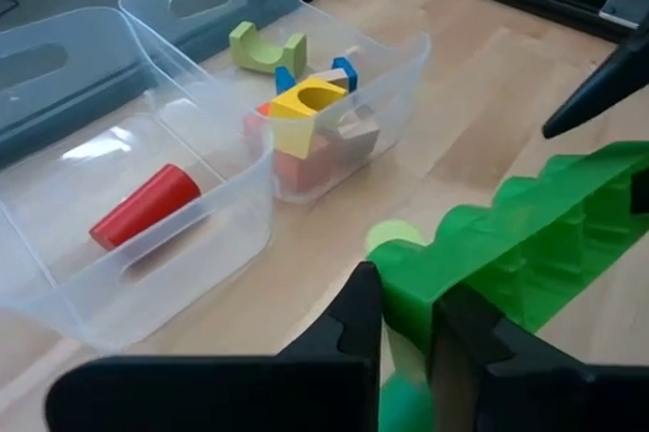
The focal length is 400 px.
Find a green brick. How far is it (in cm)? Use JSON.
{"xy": [534, 239], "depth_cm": 10.1}
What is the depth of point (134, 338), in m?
0.218
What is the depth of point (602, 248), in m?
0.119
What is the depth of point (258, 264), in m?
0.251
